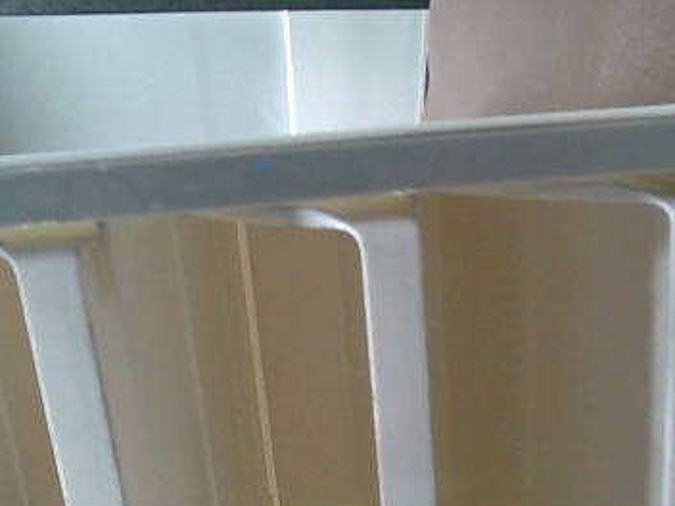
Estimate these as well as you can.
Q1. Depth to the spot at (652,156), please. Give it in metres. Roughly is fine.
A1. 0.15 metres.

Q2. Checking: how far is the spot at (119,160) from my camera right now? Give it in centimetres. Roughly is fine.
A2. 14 centimetres.

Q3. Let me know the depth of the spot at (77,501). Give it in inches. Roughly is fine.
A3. 6 inches.

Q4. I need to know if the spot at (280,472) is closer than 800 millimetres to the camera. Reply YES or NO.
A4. YES.

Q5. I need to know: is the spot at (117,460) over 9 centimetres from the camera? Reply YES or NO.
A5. YES.

